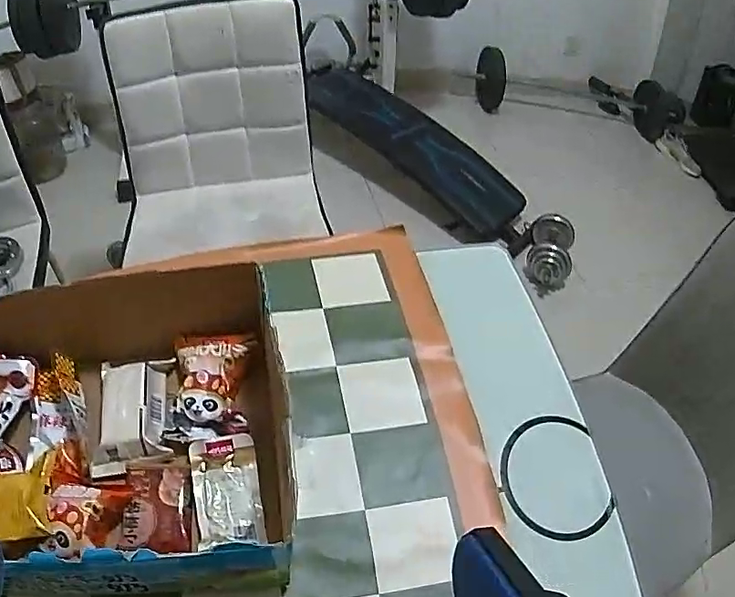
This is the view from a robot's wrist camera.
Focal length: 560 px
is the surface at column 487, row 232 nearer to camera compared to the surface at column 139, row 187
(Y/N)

N

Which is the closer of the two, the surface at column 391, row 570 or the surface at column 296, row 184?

the surface at column 391, row 570

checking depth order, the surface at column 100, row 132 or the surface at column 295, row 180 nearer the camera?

the surface at column 295, row 180

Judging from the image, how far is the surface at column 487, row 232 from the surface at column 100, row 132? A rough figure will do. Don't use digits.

five feet

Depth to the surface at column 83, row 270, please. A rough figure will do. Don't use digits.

five feet

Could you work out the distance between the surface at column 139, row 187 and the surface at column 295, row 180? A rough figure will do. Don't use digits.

one foot

